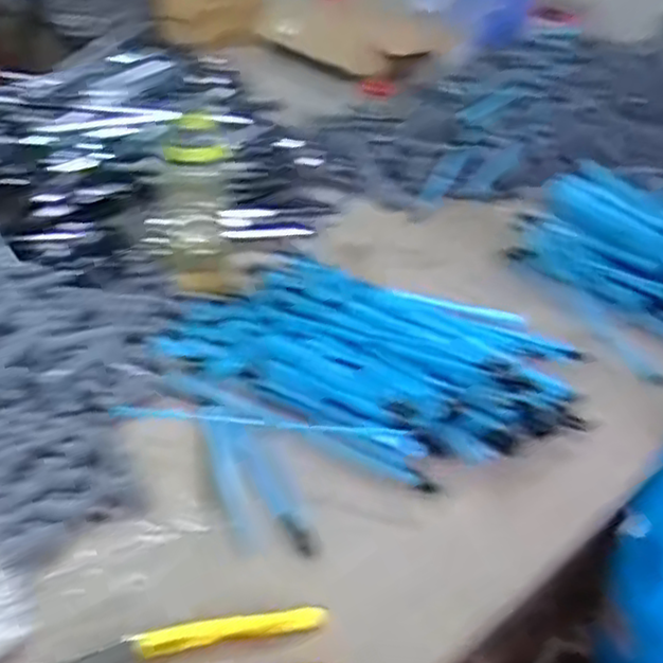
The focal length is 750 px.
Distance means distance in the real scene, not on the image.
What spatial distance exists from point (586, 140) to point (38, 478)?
78.3 cm

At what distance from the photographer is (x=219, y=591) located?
1.630 feet

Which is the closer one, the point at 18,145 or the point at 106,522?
the point at 106,522

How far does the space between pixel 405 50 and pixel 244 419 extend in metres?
0.93

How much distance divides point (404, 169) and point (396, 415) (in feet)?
1.52

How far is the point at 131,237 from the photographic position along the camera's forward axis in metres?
0.79

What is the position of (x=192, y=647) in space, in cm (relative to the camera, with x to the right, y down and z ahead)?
(-8.1, 17.9, 44.9)

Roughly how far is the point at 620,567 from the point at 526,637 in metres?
0.13

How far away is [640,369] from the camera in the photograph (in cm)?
73.6

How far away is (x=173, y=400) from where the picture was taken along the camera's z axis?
0.61m

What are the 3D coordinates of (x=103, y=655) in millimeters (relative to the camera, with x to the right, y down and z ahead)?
(-127, 178, 433)

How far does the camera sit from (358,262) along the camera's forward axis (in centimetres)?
91.0

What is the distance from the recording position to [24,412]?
1.899 feet

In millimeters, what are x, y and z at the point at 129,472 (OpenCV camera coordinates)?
(-145, 100, 548)

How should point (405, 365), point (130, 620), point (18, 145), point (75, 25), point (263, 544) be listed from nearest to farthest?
point (130, 620), point (263, 544), point (405, 365), point (18, 145), point (75, 25)

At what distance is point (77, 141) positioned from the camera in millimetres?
790

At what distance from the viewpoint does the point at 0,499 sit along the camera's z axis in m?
0.51

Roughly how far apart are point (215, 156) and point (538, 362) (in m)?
0.37

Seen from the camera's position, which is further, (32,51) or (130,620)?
(32,51)

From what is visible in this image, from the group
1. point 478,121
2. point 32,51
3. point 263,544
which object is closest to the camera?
point 263,544

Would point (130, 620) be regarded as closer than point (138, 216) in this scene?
Yes

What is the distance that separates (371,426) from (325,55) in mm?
957

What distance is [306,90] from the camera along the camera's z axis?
1329 millimetres
